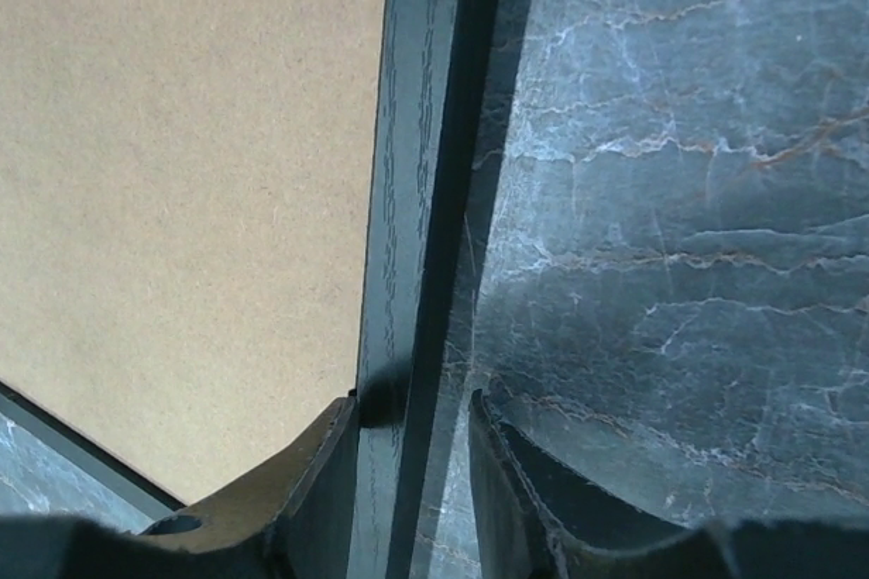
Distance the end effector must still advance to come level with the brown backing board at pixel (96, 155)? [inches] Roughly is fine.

3 in

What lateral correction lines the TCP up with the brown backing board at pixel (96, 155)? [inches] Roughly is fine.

left by 4 in

